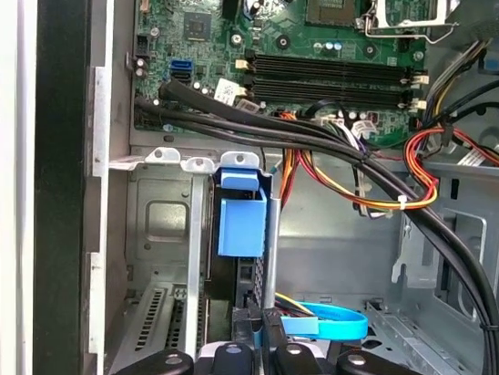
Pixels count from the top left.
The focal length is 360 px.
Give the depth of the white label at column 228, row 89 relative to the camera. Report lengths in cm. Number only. 22.9
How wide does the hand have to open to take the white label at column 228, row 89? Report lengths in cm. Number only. 1.4
